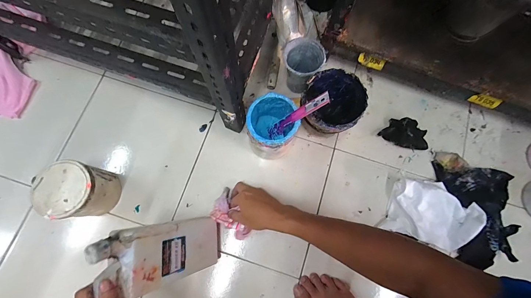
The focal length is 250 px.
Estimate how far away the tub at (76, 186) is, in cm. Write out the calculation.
Opposite edges: (30, 189), (122, 189)
Actual size ≈ 18.2 cm
Size in the image = 122 − 30 = 92 px
Depth = focal length × actual size ÷ size in the image = 250 × 18.2 ÷ 92 = 49.5 cm
